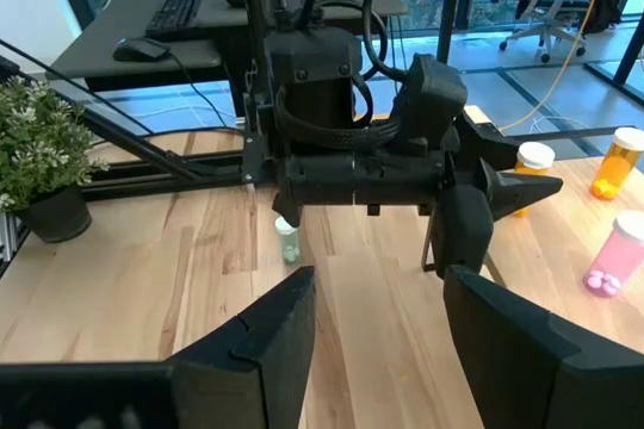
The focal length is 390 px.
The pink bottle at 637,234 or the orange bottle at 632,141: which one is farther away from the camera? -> the orange bottle
